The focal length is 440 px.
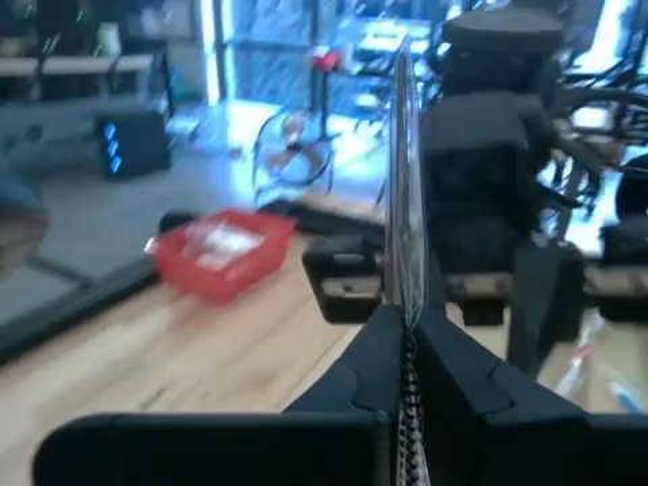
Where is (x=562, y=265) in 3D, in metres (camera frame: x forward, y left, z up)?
(0.175, -0.101, -0.009)

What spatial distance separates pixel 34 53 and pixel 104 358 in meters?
3.439

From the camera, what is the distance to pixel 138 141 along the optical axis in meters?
3.482

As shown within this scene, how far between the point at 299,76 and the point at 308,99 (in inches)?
9.72

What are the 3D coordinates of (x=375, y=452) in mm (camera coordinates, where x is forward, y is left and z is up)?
(34, -4, -16)

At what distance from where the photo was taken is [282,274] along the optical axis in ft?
1.922

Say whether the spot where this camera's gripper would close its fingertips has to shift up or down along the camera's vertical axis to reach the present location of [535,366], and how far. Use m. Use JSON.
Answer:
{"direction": "down", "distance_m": 0.029}

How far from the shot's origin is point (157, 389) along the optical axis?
39.9 cm

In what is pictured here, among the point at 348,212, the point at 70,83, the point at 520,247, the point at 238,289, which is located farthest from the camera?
the point at 70,83

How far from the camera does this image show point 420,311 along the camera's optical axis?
0.096 metres

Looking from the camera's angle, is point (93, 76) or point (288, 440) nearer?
point (288, 440)

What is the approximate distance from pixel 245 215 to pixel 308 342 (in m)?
0.234

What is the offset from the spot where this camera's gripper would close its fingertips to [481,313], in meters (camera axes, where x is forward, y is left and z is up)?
(0.114, -0.061, -0.017)

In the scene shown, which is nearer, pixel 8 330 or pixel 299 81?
pixel 8 330

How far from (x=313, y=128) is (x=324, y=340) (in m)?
3.112

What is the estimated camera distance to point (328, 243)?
24.0 cm

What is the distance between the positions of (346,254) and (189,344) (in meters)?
0.282

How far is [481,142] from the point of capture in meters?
0.185

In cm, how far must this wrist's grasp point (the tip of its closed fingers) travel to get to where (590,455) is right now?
7.5

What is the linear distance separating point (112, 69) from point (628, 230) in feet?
12.897

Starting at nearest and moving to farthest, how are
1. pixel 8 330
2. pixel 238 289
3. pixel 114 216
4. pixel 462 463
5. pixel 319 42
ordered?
pixel 462 463, pixel 8 330, pixel 238 289, pixel 114 216, pixel 319 42

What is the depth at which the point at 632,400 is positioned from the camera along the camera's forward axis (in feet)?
1.229

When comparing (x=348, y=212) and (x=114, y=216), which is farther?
(x=114, y=216)

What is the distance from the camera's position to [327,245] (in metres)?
0.239

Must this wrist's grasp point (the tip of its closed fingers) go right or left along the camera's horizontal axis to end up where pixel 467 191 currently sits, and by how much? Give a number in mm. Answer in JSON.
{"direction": "right", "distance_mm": 48}

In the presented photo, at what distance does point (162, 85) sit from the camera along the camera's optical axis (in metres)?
3.874

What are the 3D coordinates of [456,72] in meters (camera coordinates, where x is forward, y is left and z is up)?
(0.232, -0.073, 0.093)
